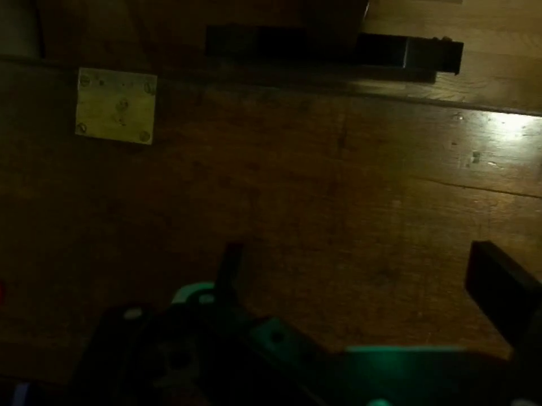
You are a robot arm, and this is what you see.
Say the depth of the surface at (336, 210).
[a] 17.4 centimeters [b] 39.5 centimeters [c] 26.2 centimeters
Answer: [b] 39.5 centimeters
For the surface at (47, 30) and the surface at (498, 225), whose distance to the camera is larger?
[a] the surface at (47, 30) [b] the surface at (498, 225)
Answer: [a] the surface at (47, 30)
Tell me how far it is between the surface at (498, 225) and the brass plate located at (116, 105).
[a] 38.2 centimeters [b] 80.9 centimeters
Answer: [a] 38.2 centimeters
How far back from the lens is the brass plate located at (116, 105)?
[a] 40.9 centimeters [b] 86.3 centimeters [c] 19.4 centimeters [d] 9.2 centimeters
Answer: [a] 40.9 centimeters
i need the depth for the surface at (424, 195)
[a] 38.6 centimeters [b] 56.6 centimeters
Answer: [a] 38.6 centimeters
